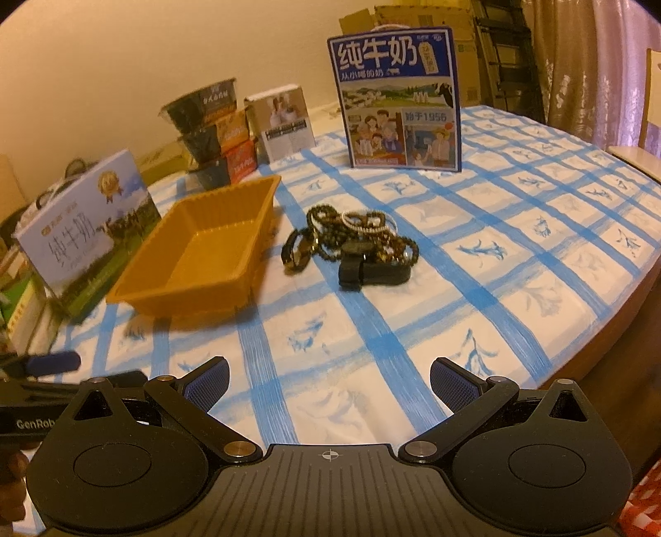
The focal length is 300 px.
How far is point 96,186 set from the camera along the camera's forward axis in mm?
418

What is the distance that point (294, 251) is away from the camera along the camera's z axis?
1.405ft

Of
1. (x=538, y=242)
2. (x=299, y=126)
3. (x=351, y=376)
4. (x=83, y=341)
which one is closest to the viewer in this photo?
(x=351, y=376)

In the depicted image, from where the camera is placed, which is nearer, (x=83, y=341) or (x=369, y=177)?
(x=83, y=341)

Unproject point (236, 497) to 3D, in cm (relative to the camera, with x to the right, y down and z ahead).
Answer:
(-1.6, 3.6, 4.2)

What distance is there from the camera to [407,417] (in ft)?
0.740

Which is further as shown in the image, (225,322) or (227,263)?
(227,263)

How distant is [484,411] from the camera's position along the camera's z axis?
0.223 ft

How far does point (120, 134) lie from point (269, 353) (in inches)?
52.24

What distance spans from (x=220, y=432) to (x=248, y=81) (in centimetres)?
142.2

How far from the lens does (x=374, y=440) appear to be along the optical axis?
21.7 centimetres

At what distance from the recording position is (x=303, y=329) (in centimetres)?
31.9

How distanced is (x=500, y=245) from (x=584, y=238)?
0.148 meters

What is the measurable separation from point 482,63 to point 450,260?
58.43 inches

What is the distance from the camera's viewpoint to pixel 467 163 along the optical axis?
55.5 cm

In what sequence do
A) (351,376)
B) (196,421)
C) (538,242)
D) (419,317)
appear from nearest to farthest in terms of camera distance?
(196,421)
(351,376)
(419,317)
(538,242)

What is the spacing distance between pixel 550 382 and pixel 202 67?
1.472m

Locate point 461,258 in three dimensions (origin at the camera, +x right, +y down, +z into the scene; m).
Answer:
(0.160, -0.033, 0.351)

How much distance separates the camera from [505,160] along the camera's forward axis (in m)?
0.546

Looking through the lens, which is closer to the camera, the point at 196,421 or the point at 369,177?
the point at 196,421

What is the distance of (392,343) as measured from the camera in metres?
0.283

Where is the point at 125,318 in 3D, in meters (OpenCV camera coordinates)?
(-0.317, 0.051, 0.403)

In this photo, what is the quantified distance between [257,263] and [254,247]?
0.180 feet
